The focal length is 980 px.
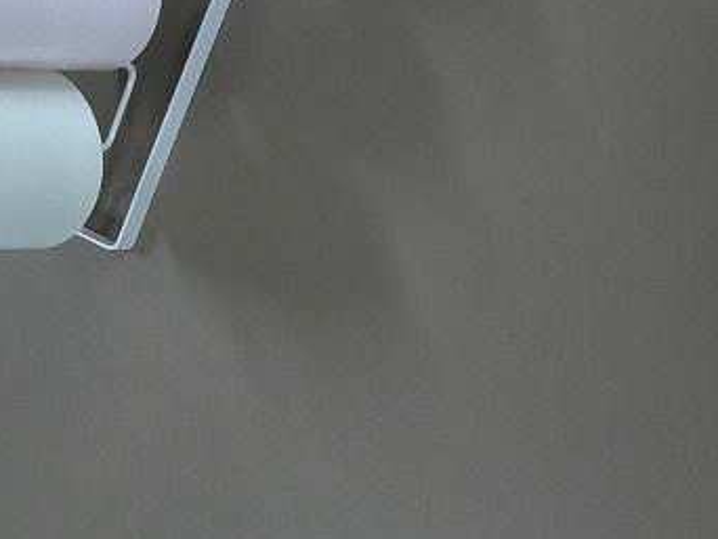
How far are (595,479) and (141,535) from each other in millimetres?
219

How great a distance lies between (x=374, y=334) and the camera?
439 millimetres

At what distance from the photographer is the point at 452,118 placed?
0.427 metres

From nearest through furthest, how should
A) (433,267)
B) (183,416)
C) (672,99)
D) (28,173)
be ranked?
(28,173)
(672,99)
(433,267)
(183,416)

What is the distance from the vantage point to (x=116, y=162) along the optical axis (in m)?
0.481

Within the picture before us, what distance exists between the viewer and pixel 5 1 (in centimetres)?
33.2

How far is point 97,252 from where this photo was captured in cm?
48.7

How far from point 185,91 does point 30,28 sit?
0.409ft

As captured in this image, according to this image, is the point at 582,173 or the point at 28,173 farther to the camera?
the point at 582,173

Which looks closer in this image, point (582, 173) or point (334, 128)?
point (582, 173)

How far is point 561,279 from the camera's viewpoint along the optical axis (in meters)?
0.411

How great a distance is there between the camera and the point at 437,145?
0.429 metres

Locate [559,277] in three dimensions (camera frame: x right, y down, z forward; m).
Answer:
(0.085, 0.004, 0.411)

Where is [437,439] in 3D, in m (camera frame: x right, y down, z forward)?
(0.035, 0.074, 0.429)

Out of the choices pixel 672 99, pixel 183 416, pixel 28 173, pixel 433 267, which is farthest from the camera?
pixel 183 416

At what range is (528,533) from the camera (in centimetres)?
41.6

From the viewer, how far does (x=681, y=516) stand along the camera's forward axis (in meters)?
0.395

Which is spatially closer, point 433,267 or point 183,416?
point 433,267

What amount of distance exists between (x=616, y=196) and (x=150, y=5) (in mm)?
203

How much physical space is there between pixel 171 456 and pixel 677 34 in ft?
0.981

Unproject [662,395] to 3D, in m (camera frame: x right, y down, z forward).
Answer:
(0.124, 0.052, 0.397)

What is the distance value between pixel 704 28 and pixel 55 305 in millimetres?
331

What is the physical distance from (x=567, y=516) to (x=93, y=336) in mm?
242
